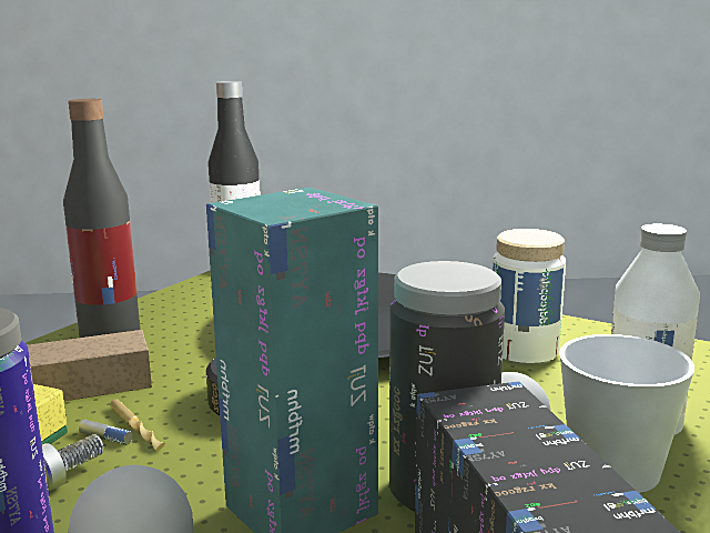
Query: Check: the cup located at (625, 409) nearer than 70cm to camera? Yes or no?
Result: yes
Query: Distance from camera: which is greater, the battery located at (105, 432) or point (455, 436)?
Result: the battery located at (105, 432)
Query: What's the depth of point (94, 252) in this frame? No need to be exact.
Result: 75cm
Query: Could you check which is nearer to the camera, point (675, 518) or point (48, 408)?
Result: point (675, 518)
Query: Taking depth into account, what's the distance between the cup located at (625, 409) and the battery located at (105, 432)? No need to be exact.
Result: 37cm
